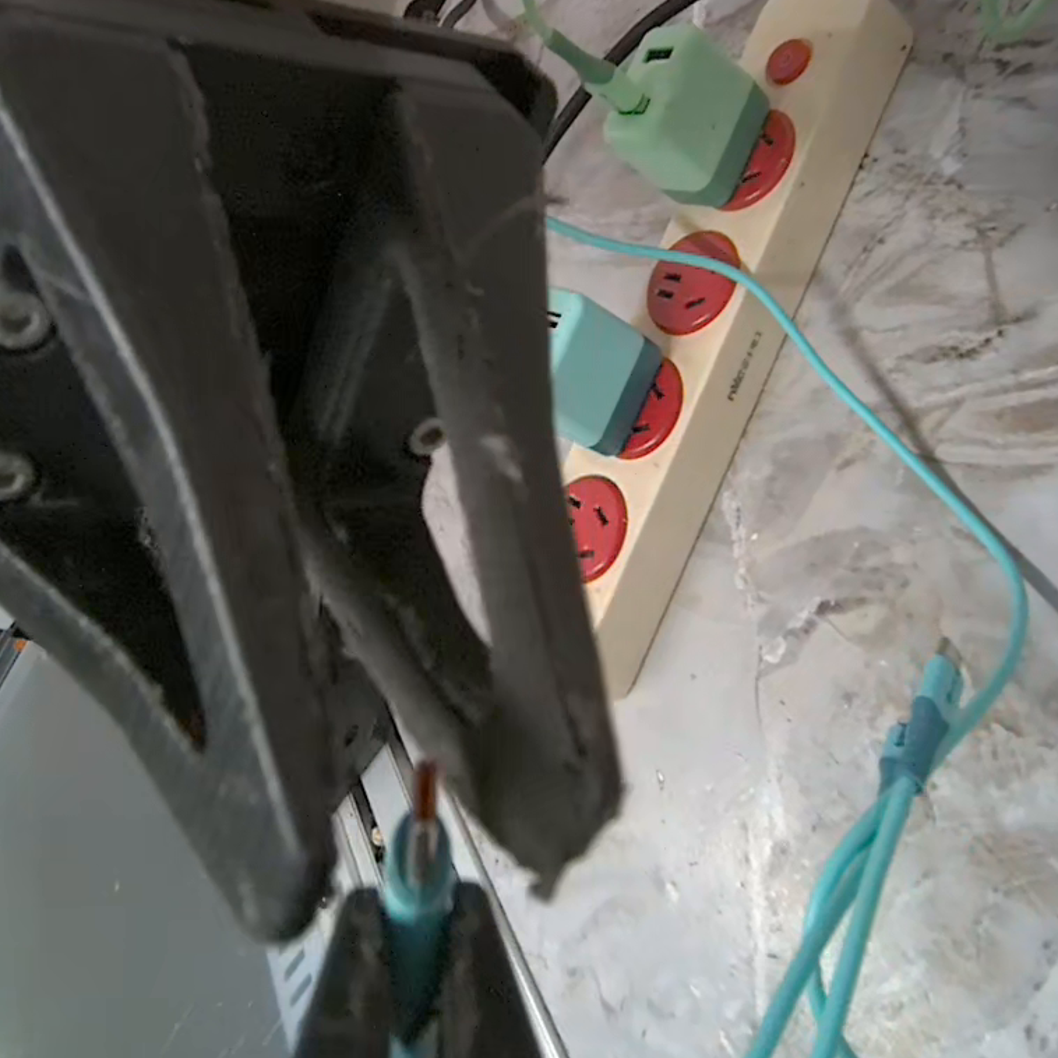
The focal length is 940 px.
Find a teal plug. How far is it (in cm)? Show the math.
Location: (691, 136)
Edge pixels: (623, 64), (746, 163)
Size in the image = √((746 − 623)² + (163 − 64)²) = 158 px
Physical size ≈ 5.3 cm
Depth = focal length × physical size / size in the image = 940 × 5.3 / 158 = 31.5 cm
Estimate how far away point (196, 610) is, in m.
0.08
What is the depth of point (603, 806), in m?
0.08
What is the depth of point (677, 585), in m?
0.33
